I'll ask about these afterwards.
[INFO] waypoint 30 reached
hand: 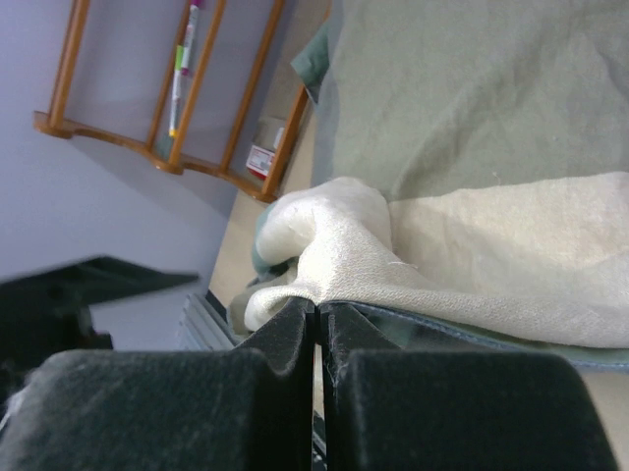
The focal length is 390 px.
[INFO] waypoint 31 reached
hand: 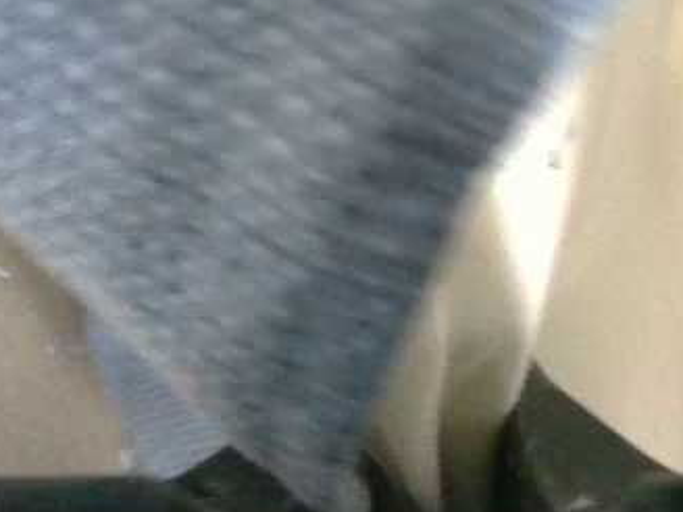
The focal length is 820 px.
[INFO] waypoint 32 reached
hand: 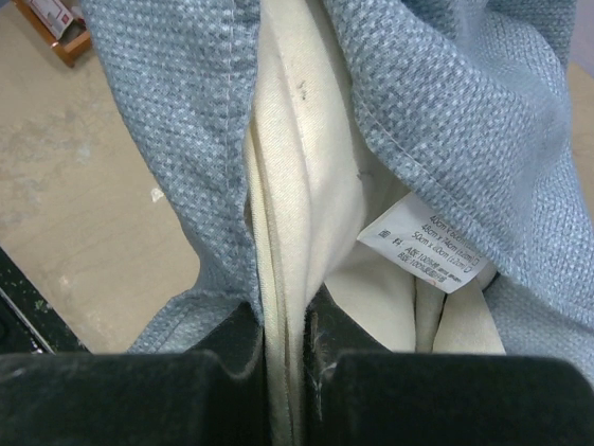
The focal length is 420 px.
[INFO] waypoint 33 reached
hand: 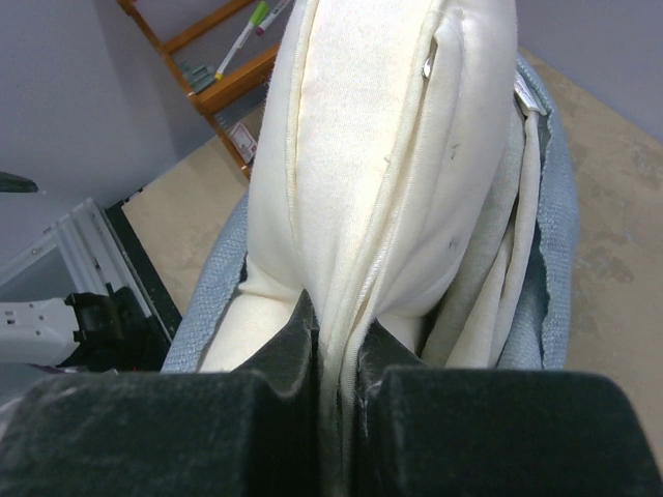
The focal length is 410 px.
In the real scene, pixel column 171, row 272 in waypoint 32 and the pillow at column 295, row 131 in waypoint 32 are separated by 43.3 cm, point to point.
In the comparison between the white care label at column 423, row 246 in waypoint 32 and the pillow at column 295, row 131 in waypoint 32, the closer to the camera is the pillow.
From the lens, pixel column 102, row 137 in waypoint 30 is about 55.5 cm away.
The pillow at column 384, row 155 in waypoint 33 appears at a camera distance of 10.1 cm.
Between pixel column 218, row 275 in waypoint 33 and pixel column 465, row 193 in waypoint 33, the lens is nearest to pixel column 465, row 193 in waypoint 33.
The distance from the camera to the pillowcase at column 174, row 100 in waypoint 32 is 8.7 cm.
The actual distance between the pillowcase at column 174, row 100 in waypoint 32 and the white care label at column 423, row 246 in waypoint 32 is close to 8.0 cm.
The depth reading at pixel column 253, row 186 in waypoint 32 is 9.1 cm.
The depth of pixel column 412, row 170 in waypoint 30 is 29.3 cm.
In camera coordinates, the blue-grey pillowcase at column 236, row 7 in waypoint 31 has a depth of 7.4 cm.
